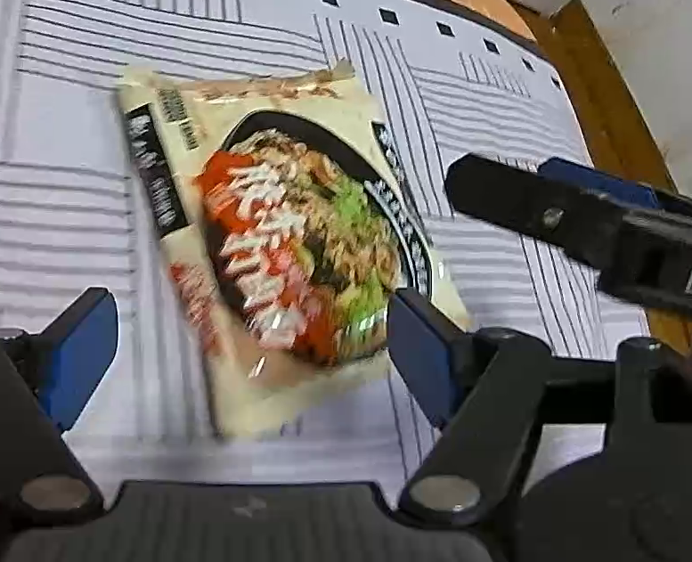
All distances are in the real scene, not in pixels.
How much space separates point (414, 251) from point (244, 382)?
0.105 meters

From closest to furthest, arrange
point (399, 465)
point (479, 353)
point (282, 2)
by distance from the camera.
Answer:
point (479, 353)
point (399, 465)
point (282, 2)

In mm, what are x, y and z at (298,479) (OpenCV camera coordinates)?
(-18, 88, 283)

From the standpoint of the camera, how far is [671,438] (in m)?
0.073

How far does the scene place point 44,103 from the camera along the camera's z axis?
0.287 meters

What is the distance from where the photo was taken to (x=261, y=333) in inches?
10.75

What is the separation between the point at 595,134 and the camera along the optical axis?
1.655 meters

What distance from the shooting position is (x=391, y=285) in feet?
1.003

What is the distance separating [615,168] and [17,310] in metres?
1.653

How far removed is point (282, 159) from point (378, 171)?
5.1cm

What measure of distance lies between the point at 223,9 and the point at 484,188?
26.3cm

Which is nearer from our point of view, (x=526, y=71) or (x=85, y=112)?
(x=85, y=112)

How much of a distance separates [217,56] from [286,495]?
0.338 meters

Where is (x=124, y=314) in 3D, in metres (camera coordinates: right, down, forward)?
(-0.093, 0.016, 0.271)

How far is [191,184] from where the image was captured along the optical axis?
289 millimetres

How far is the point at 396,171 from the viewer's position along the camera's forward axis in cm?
33.8

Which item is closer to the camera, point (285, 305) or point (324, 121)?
point (285, 305)

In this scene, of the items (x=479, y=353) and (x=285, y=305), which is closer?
(x=479, y=353)

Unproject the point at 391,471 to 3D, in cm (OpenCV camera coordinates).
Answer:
(2.4, 9.3, 31.5)

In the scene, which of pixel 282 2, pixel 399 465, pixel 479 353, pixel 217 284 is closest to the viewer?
pixel 479 353

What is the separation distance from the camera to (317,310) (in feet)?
0.937

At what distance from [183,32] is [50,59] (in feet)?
0.289

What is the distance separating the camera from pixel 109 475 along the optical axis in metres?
0.242
